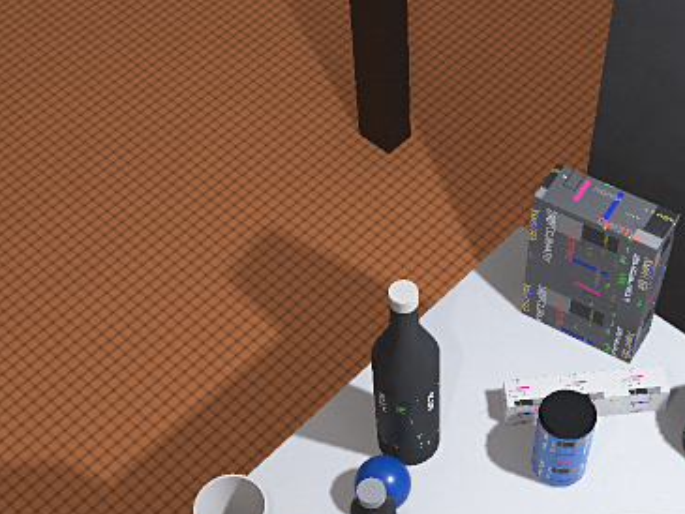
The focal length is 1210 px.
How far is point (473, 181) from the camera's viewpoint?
2.710m

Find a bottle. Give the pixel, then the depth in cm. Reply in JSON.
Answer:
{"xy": [406, 381], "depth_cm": 129.4}

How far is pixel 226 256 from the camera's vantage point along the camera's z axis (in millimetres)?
2621

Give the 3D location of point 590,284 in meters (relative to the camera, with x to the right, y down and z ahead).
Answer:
(0.296, 0.032, 1.442)

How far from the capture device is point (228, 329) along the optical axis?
250.3 cm

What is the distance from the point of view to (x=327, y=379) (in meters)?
2.412

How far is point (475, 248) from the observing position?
8.507 ft

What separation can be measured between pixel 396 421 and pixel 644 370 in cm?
32.2

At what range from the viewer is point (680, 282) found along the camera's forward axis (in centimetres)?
175.7

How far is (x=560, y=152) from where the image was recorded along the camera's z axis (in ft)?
9.011

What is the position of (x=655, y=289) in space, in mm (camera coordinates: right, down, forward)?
(375, 38, 1438)

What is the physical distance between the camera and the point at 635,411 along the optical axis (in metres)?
1.463
